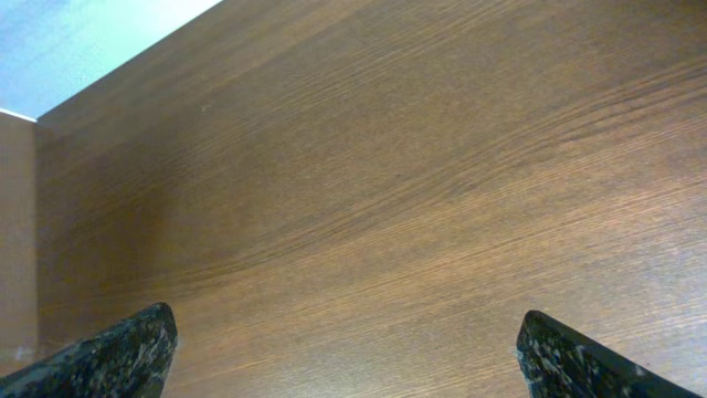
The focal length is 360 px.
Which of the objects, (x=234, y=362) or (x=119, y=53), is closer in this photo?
(x=234, y=362)

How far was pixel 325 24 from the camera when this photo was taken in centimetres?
47.8

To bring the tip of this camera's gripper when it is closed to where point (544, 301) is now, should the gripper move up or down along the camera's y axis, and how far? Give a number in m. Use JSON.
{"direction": "down", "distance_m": 0.058}

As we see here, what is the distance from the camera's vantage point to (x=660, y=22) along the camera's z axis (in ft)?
1.101

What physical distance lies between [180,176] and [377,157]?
29.7 cm

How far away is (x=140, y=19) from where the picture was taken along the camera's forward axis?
1.814 ft

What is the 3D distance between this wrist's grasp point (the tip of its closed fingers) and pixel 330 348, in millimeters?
318

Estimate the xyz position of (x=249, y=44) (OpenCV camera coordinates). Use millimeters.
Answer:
(-153, -226, 520)

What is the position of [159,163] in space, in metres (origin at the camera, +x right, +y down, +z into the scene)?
(-0.293, -0.056, 0.538)

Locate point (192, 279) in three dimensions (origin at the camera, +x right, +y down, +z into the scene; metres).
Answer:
(-0.213, 0.104, 0.472)

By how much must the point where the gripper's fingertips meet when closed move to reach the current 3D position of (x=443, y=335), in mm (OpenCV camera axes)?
(88, 98, 253)

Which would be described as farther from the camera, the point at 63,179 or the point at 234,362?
the point at 63,179

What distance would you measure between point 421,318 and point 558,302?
12.5cm

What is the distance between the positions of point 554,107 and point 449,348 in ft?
0.848

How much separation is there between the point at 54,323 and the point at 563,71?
2.533 feet

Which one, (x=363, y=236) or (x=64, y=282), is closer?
(x=363, y=236)

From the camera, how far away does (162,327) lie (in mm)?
88

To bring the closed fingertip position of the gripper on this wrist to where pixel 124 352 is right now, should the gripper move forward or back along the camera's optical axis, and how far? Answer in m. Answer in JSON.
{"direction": "back", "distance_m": 0.023}

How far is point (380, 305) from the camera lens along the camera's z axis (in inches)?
14.81

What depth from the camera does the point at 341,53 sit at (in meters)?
0.459

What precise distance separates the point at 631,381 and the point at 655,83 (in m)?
0.377

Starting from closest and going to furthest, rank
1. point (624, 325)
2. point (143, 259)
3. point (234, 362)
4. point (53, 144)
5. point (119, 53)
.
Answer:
point (624, 325)
point (234, 362)
point (143, 259)
point (119, 53)
point (53, 144)

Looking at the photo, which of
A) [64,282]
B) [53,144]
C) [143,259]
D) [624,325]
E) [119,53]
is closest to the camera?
[624,325]

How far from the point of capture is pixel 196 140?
519 mm

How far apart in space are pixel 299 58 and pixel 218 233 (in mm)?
259

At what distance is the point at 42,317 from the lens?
0.564 metres

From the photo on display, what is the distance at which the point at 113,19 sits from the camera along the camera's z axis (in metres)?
0.540
